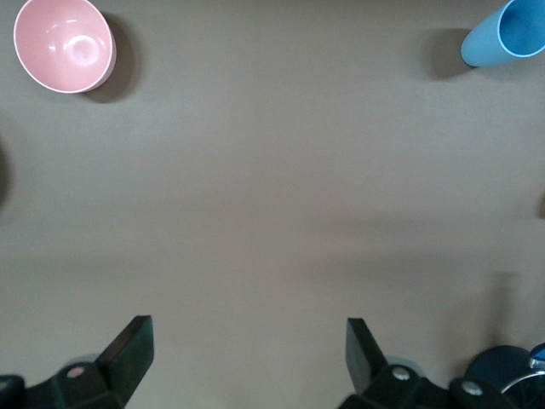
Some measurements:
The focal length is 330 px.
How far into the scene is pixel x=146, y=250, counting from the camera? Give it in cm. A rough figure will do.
Approximately 57 cm.
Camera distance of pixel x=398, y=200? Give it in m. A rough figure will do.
Approximately 0.57 m.
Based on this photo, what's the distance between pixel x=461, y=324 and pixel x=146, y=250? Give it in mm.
Approximately 596 mm.
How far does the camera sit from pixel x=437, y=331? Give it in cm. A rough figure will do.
Approximately 62 cm.
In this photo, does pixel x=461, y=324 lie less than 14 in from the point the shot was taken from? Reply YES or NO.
NO.
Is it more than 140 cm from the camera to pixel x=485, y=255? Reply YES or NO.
NO.
